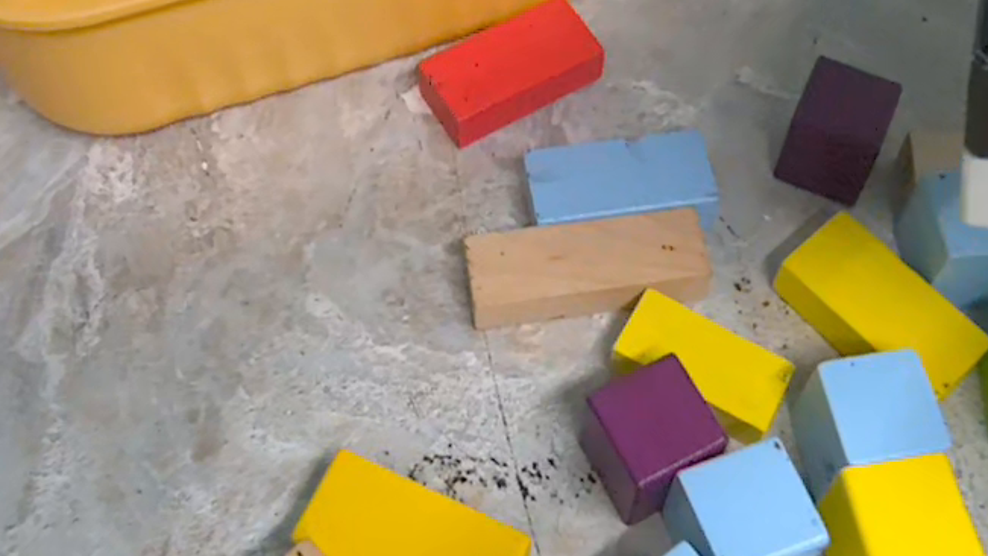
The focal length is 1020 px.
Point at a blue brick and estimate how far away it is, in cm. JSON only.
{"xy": [867, 410], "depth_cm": 27.9}
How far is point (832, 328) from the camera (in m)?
0.317
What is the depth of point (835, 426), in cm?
27.7
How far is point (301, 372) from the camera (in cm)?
31.4
